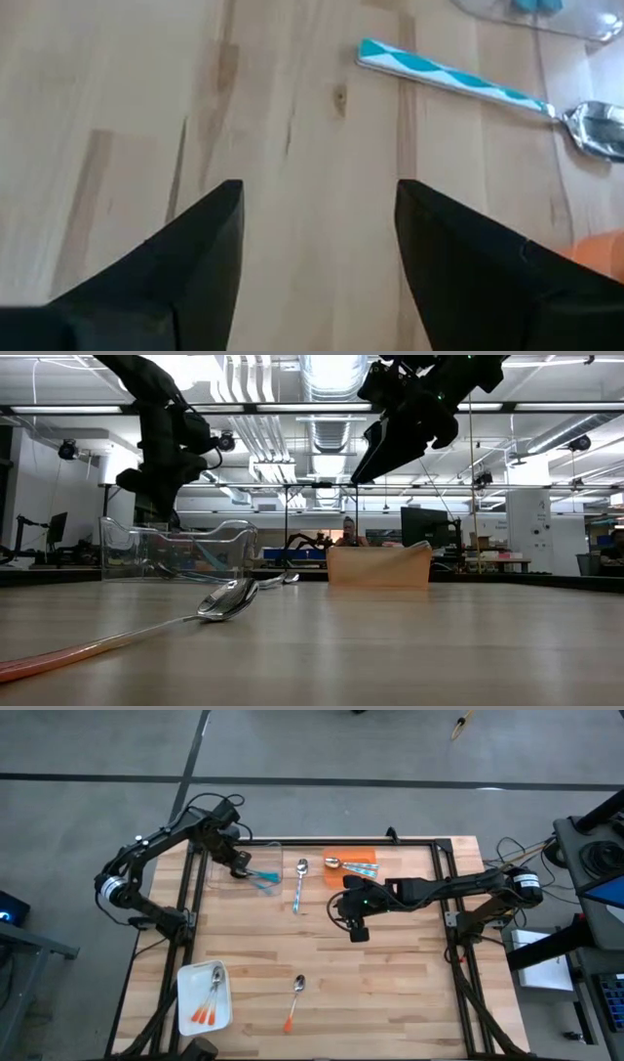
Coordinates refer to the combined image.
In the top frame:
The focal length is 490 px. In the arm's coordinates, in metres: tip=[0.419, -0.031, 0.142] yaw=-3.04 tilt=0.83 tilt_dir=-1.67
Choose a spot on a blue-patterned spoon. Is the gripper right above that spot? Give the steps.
Blue-patterned spoon: at (499, 94)
Where the gripper would land: (243, 283)
Offset right in the picture ≈ 0.148 m
Offset up in the picture ≈ 0.113 m
Picture right, in the arm's axes = (cos(yaw), sin(yaw)) = (cos(-3.04), sin(-3.04)) = (-0.995, -0.101)
Picture up, in the arm's axes = (-sin(yaw), cos(yaw)) = (0.101, -0.995)
Move = offset right × picture right + offset up × picture up = 0.148 × (-0.995, -0.101) + 0.113 × (0.101, -0.995) = (-0.136, -0.127) m
Goal = tip + move = (0.419, -0.031) + (-0.136, -0.127) = (0.283, -0.158) m
Length of the move = √((-0.136)² + (-0.127)²) = 0.186 m
Lined up (within 0.02 m)? 0.186 ≥ 0.02, so no
